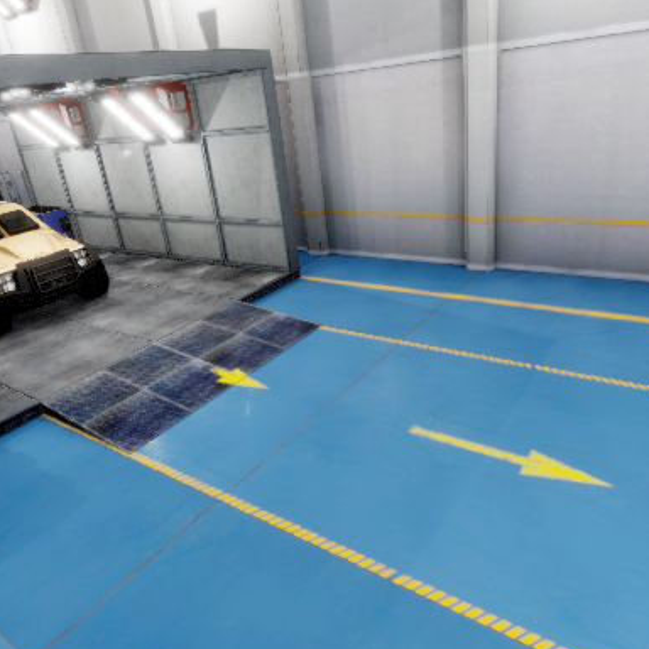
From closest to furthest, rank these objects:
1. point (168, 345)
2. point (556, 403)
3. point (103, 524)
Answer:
point (103, 524), point (556, 403), point (168, 345)

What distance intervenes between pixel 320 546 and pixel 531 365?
13.2 feet

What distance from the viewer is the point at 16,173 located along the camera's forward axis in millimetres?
19422

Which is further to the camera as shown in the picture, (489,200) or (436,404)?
(489,200)

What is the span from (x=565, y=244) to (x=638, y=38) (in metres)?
3.42

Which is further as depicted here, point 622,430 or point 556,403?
point 556,403

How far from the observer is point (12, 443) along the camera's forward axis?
6.96 metres

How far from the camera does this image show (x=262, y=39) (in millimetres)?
12070

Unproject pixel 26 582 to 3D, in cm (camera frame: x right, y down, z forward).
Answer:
(-267, 230, 484)

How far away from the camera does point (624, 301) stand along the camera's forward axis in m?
8.87

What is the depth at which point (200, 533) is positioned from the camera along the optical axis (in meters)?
5.15

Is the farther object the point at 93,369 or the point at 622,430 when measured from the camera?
the point at 93,369

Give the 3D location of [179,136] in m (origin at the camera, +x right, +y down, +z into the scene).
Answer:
(-3.16, -4.12, 11.75)

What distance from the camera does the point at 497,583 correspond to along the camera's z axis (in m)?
4.30

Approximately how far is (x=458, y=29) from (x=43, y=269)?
869cm

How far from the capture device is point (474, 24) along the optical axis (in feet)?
30.4

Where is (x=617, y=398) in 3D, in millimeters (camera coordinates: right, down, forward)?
(3463, 866, 6422)

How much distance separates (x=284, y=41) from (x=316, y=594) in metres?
10.9

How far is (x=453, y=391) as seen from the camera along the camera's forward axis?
22.8ft

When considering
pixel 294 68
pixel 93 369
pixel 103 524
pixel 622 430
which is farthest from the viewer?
pixel 294 68

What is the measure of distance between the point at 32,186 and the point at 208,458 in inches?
553

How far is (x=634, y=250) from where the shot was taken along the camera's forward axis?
945 cm

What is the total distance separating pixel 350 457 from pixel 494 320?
13.2 ft
